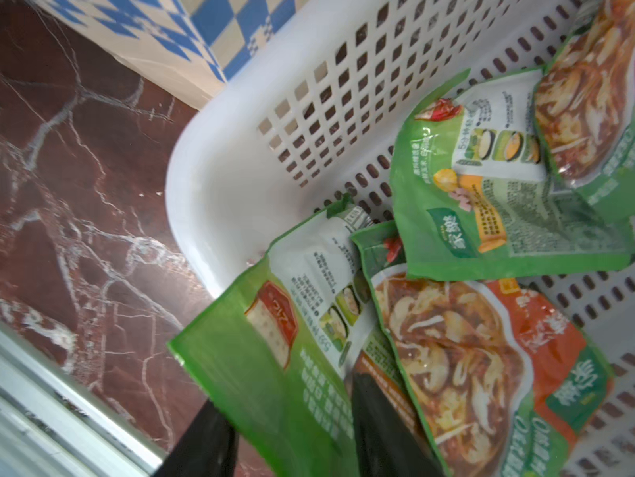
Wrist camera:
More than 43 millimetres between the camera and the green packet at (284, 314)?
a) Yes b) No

a

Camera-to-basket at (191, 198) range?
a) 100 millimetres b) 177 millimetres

a

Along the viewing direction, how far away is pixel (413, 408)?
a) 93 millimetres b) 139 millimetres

b

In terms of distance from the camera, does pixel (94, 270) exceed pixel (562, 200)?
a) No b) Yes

b

